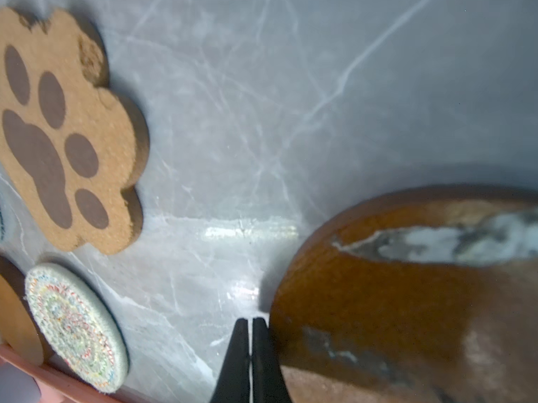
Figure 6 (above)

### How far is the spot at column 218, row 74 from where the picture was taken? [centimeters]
7.8

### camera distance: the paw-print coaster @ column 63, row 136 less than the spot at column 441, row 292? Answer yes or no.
No.

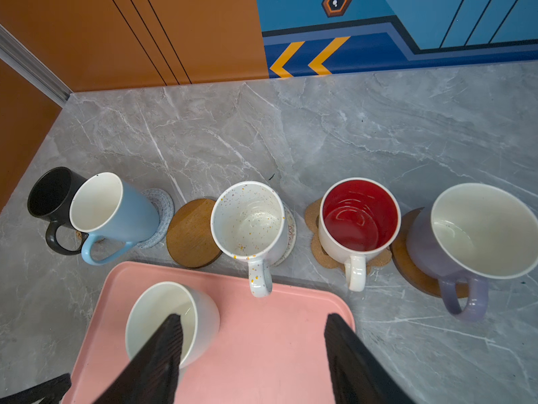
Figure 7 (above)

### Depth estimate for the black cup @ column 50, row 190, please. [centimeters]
36.2

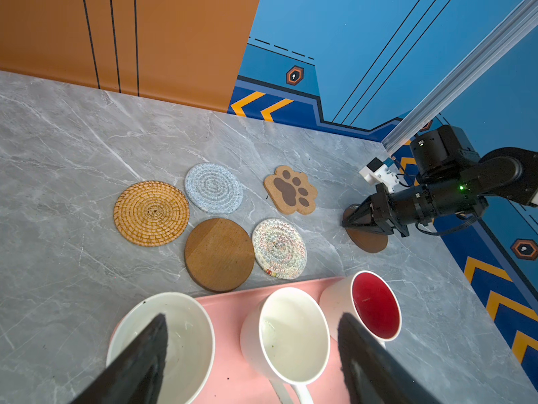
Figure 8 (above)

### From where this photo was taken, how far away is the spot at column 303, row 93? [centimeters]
58.8

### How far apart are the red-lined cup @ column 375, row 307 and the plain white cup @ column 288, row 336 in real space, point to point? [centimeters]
15.5

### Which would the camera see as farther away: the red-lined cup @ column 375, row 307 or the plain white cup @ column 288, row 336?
red-lined cup

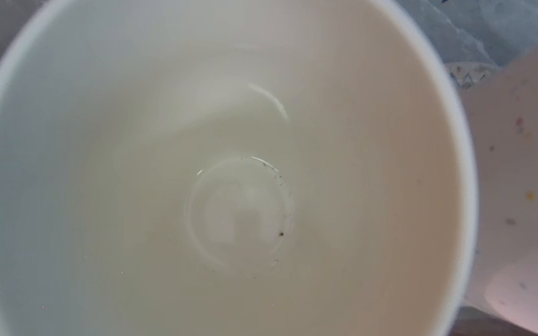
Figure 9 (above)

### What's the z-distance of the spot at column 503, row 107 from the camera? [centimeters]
9.0

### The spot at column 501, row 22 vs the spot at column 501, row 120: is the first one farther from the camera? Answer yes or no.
Yes.

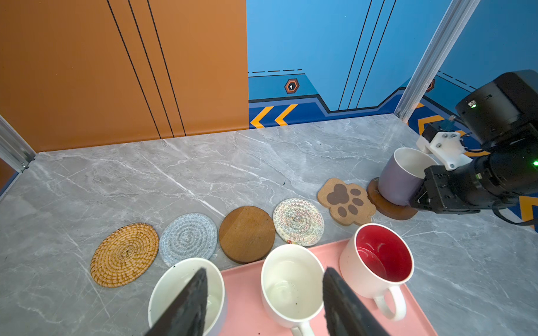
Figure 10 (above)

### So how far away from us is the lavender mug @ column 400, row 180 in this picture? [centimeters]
38.9

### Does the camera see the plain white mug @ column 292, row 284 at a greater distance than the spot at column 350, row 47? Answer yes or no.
No.

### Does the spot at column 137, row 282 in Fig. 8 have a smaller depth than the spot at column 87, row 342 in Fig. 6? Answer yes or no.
No.

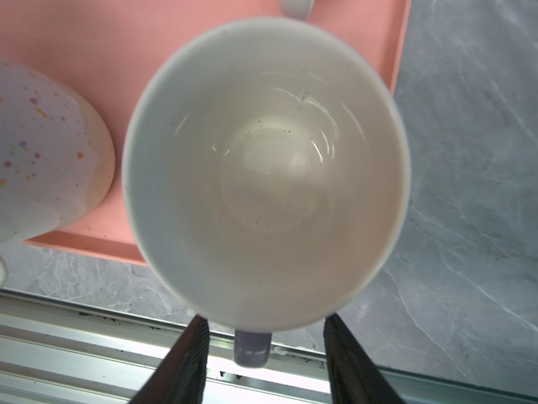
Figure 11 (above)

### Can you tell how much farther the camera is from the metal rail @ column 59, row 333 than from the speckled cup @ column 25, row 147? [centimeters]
9.1

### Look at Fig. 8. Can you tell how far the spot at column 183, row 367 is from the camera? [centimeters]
23.7

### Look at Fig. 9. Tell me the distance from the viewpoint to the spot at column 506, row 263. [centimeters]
8.8

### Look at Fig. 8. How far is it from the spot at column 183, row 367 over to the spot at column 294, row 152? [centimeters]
46.0

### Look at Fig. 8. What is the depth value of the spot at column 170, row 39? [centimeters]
41.2

